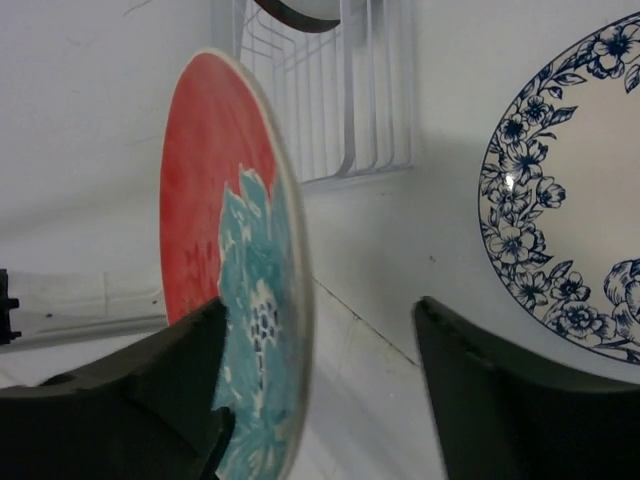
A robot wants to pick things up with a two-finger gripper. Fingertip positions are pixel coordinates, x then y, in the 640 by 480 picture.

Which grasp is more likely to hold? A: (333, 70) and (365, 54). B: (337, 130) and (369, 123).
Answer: B

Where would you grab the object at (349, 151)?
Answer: [[341, 139], [364, 128]]

